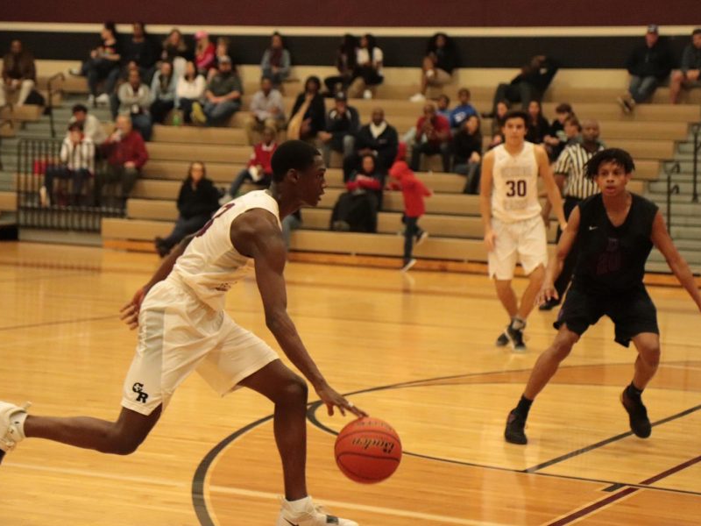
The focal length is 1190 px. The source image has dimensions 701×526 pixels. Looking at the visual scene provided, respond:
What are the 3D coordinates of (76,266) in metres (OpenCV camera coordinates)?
(-3.89, 0.04, 16.92)

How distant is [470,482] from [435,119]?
1363 centimetres

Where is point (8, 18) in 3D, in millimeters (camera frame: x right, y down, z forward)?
(-7474, -5330, 26009)

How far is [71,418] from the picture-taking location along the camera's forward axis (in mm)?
5001

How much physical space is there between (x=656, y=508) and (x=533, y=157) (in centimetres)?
525

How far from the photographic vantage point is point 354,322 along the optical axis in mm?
11898

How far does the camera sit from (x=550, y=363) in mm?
6793

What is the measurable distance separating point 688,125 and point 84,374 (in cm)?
1274

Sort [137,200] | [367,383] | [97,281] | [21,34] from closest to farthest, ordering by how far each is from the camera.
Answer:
1. [367,383]
2. [97,281]
3. [137,200]
4. [21,34]

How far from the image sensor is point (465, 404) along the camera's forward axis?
794cm

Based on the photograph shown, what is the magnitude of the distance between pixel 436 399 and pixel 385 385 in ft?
1.78

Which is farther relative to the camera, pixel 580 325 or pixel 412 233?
pixel 412 233

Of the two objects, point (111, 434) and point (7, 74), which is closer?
point (111, 434)

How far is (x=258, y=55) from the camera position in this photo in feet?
77.8

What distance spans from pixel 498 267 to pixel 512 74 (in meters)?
11.8

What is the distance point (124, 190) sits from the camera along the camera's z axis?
20.8 meters

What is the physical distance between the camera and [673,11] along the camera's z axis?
2027 centimetres

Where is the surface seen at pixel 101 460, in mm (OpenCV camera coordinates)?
(-1298, 1029, 6197)

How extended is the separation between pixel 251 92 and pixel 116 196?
11.8 ft

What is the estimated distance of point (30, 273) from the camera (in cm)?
1571

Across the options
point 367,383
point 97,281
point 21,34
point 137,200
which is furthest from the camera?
point 21,34

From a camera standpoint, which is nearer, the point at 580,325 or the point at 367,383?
the point at 580,325

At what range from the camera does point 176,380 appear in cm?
489
